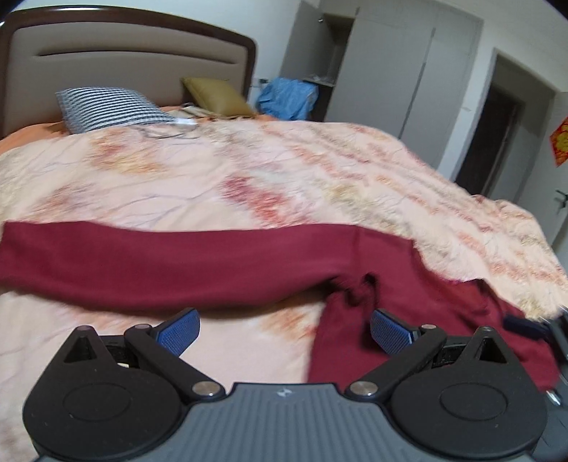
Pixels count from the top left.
pixel of the checked pillow ... (109, 108)
depth reading for the olive pillow (inches) ... 55.1
pixel of the dark doorway ... (489, 139)
